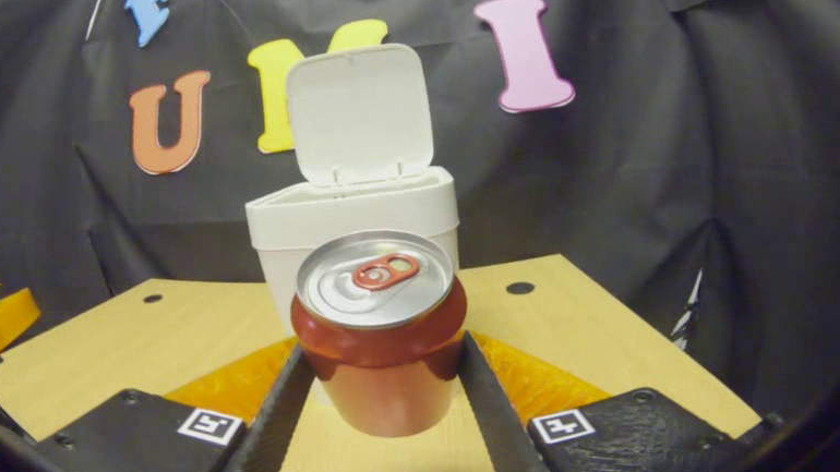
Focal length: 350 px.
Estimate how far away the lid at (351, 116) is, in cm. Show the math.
True span ≈ 18.3 cm
Endpoints: (291, 126), (427, 105)
Apparent span = √((427 − 291)² + (126 − 105)²) = 138 px
Depth = focal length × true span ÷ apparent span = 350 × 18.3 ÷ 138 = 46.4 cm
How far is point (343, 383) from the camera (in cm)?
10.6
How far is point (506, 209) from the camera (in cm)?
69.1
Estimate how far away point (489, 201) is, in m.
0.691
